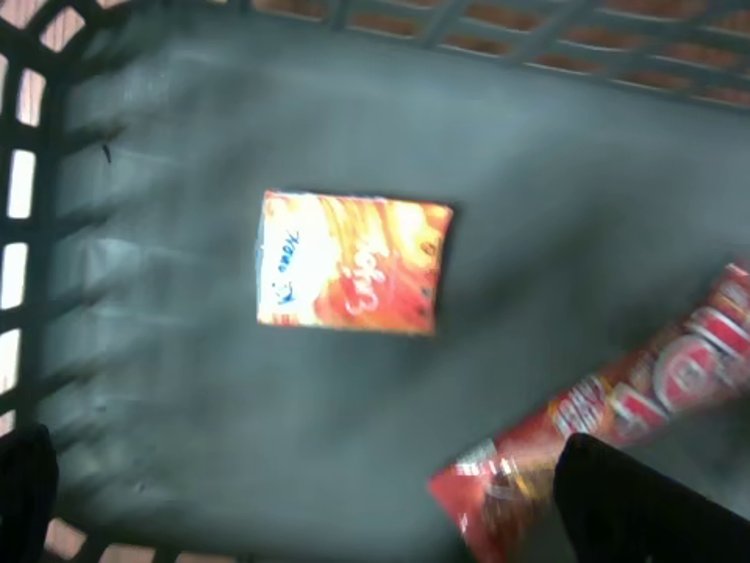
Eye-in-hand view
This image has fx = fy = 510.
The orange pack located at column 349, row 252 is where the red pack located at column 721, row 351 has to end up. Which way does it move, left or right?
left
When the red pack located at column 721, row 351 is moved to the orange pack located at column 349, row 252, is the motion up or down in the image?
up
